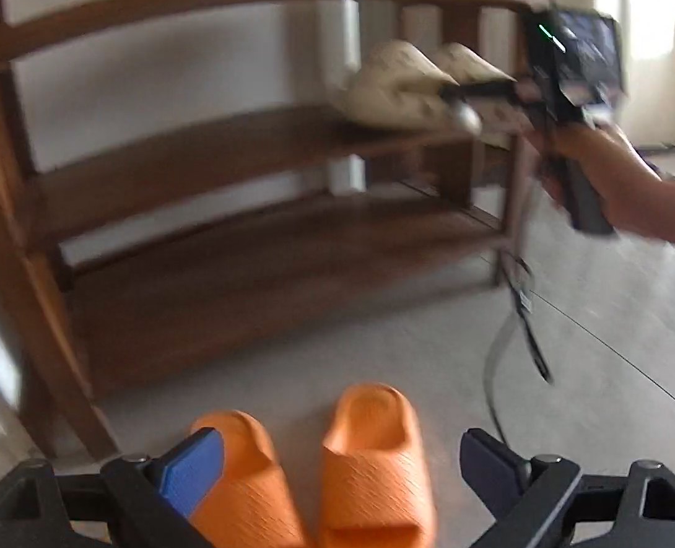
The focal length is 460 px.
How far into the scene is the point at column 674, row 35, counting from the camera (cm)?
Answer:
The depth is 133.5 cm.
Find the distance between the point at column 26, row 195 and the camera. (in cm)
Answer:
It's 42.4 cm away.
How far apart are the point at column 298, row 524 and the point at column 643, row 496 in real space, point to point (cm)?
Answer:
Around 35.5 cm, point to point.
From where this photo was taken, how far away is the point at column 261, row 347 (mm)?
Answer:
Its depth is about 624 mm.
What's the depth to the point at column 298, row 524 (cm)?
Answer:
The camera is 36.1 cm from the point at column 298, row 524.
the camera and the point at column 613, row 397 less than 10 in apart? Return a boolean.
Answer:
false
